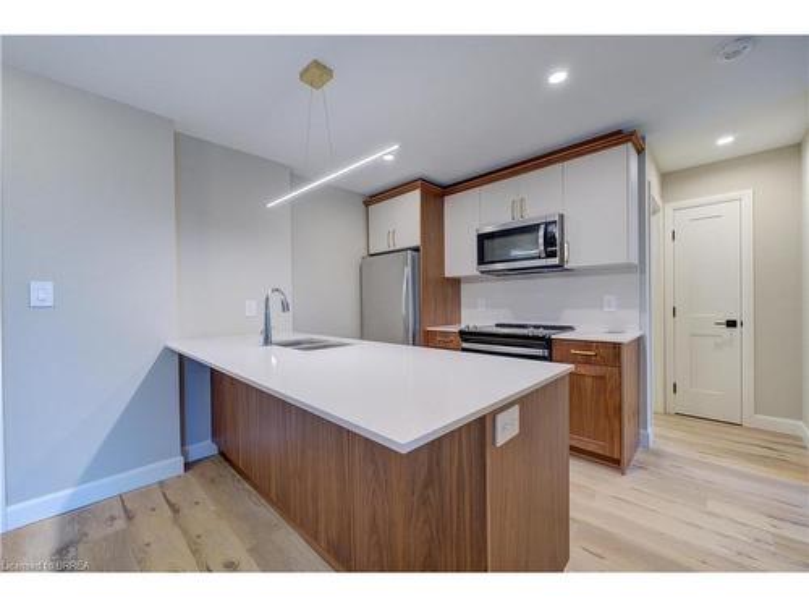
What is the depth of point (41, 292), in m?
1.749
